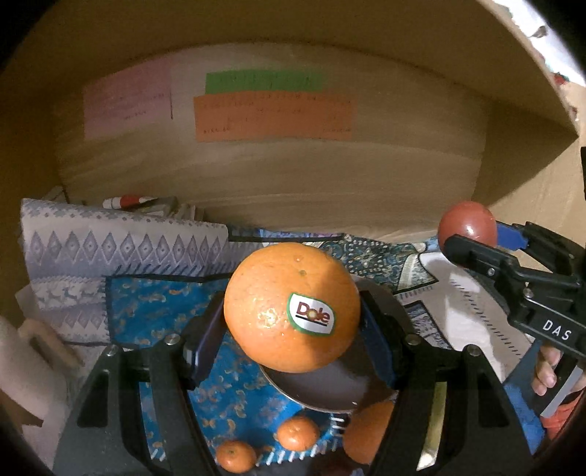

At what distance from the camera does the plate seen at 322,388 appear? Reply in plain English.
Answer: The picture puts the plate seen at 322,388 at a depth of 18.5 cm.
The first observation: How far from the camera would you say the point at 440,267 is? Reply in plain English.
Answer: The z-distance from the camera to the point at 440,267 is 36.2 cm.
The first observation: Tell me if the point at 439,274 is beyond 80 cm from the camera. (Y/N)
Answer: N
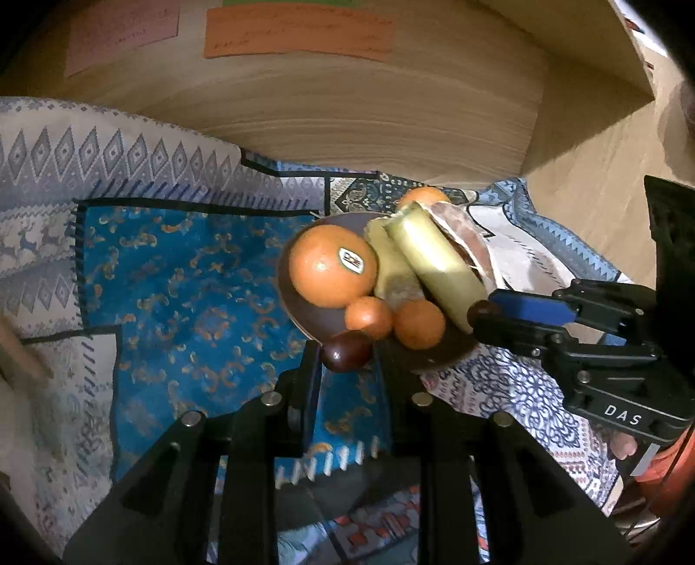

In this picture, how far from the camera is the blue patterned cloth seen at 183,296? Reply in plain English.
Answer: From where the picture was taken, the blue patterned cloth seen at 183,296 is about 19.6 cm away.
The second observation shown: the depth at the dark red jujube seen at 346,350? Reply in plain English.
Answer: The camera sees the dark red jujube seen at 346,350 at a depth of 11.4 cm.
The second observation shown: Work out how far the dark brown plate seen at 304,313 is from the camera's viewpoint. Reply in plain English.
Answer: The depth of the dark brown plate seen at 304,313 is 19.0 cm.
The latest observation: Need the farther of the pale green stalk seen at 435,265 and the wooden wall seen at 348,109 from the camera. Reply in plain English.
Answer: Of the two, the pale green stalk seen at 435,265 and the wooden wall seen at 348,109, the farther is the wooden wall.
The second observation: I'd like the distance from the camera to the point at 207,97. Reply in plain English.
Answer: The estimated depth of the point at 207,97 from the camera is 19.5 cm.
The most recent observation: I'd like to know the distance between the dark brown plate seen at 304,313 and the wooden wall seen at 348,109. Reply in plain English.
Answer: Going straight from the dark brown plate seen at 304,313 to the wooden wall seen at 348,109 covers 23.1 cm.
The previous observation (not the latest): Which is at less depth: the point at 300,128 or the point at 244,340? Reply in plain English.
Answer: Of the point at 244,340 and the point at 300,128, the one nearer the lens is the point at 244,340.
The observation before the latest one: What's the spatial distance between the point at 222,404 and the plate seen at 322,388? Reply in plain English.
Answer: The point at 222,404 and the plate seen at 322,388 sit about 10.2 cm from each other.
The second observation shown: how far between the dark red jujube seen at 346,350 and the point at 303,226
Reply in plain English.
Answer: distance from the dark red jujube seen at 346,350 to the point at 303,226 is roughly 20.3 cm
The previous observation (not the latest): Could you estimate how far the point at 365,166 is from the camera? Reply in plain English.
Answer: From where the picture was taken, the point at 365,166 is about 30.2 cm away.
